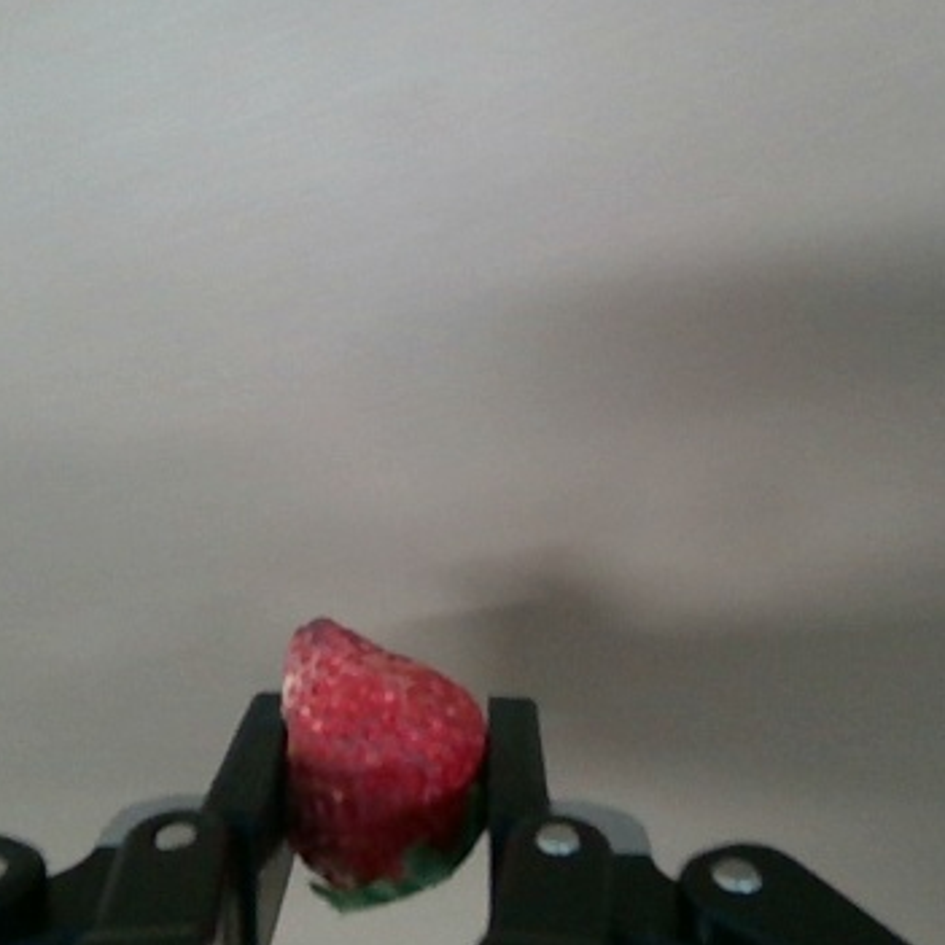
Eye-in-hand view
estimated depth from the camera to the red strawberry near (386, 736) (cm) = 13.4
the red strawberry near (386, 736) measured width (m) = 0.025
